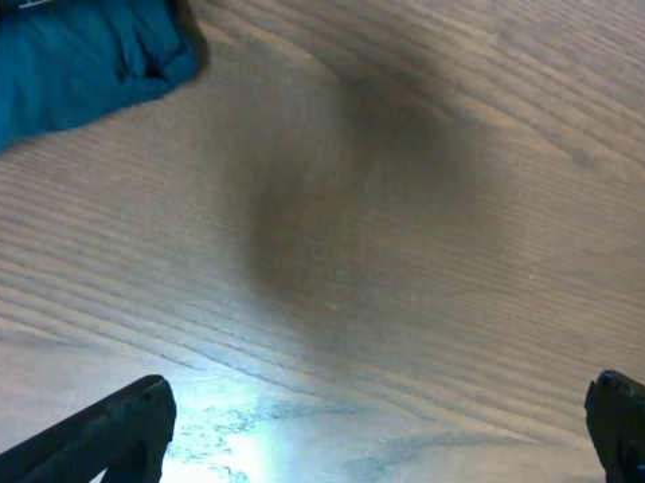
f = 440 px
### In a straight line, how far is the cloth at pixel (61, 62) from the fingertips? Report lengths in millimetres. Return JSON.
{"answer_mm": 200}

